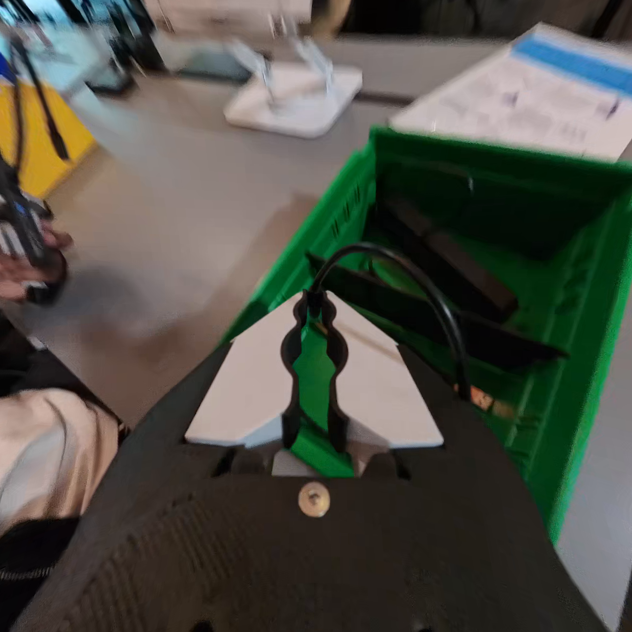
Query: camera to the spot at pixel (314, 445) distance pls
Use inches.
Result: The depth is 8.0 in.
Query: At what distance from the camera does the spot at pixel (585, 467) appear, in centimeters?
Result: Roughly 20.3 cm.
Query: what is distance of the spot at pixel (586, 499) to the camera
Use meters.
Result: I'd estimate 0.197 m.
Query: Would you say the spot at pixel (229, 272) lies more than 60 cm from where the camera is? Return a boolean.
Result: false
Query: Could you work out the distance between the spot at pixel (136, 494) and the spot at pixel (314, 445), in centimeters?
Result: Around 16.6 cm.
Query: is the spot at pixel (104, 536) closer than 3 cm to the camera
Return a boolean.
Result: false
